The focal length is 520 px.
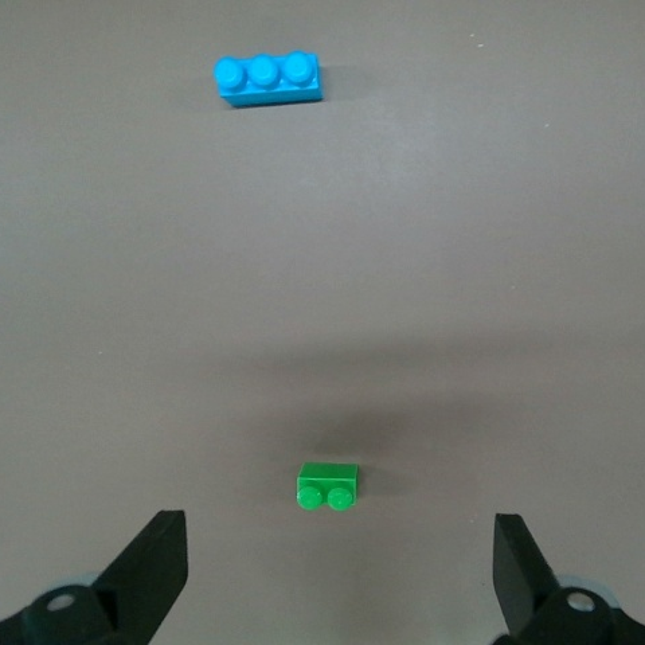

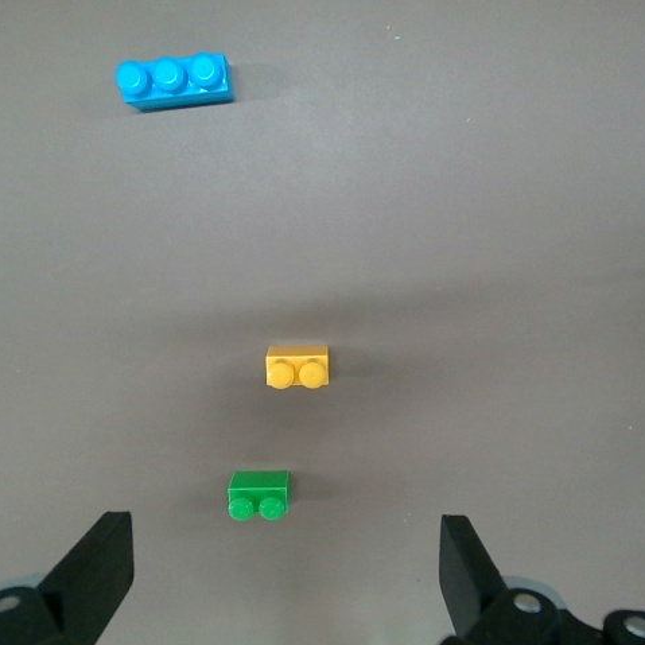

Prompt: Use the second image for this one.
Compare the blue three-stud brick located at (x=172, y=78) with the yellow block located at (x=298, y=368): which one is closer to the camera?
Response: the blue three-stud brick

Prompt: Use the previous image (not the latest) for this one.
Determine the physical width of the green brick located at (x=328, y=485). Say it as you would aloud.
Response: six centimetres

